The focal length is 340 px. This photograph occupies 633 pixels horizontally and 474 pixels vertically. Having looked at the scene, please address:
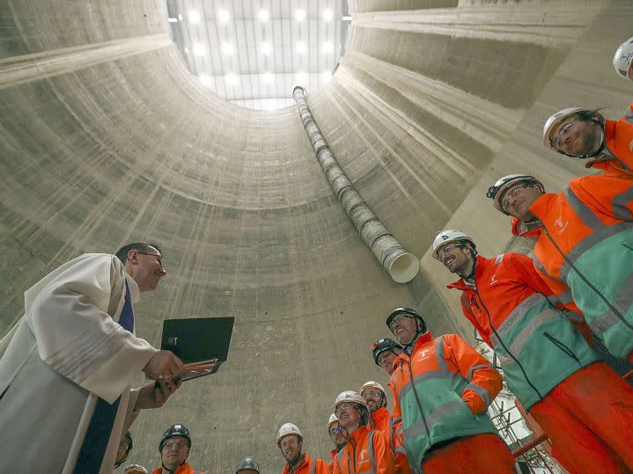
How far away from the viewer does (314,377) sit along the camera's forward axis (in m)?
4.88

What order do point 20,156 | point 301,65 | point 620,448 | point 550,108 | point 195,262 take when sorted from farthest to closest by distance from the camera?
point 301,65 > point 195,262 > point 20,156 > point 550,108 > point 620,448

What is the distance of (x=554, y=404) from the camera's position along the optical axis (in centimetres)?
198

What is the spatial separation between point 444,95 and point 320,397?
16.9 ft

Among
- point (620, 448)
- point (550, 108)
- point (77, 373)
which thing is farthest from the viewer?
point (550, 108)

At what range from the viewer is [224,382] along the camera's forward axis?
4784mm

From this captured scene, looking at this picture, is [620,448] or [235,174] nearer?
[620,448]

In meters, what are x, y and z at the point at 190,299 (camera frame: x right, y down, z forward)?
(-2.05, 1.02, 5.43)

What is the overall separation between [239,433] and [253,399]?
45cm

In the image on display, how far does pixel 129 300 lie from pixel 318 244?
491 centimetres

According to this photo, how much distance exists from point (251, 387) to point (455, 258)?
349cm

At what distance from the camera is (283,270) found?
6.22 metres

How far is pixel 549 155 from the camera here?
3.44 m

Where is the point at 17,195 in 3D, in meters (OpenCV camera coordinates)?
(-3.64, -0.50, 4.04)

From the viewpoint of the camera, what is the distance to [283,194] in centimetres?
773

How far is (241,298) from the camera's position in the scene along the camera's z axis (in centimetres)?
575

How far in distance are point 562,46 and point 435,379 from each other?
11.9 ft

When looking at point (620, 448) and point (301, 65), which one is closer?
point (620, 448)

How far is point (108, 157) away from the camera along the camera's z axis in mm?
5689

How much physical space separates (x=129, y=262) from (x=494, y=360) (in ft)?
10.6

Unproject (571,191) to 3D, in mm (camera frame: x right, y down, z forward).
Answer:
(1602, -287, 2121)

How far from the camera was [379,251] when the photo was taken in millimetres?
5726
